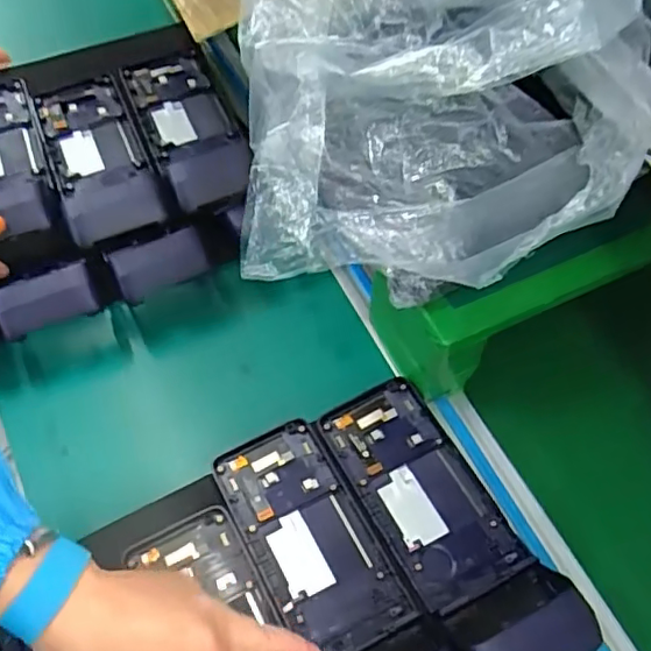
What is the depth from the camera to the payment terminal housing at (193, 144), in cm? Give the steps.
Opposite edges: (160, 58), (225, 209)
True size across the line of sight: about 14.5 cm
Size in the image = sqrt((225 - 160)^2 + (209 - 58)^2) = 164 px
Focal length: about 650 px
Depth = focal length * true size / size in the image = 650 * 14.5 / 164 = 57.5 cm
